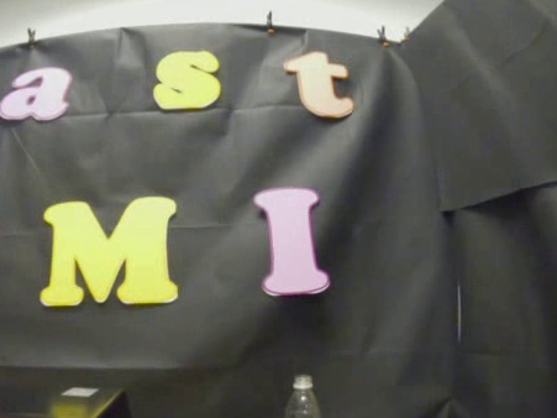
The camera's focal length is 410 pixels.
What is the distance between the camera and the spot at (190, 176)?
102.3 centimetres

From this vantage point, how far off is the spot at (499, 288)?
80.3 centimetres

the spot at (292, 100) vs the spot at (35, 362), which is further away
the spot at (292, 100)

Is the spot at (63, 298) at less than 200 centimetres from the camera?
yes

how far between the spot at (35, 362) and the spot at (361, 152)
106.1 centimetres

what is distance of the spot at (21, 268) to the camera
84.5 centimetres

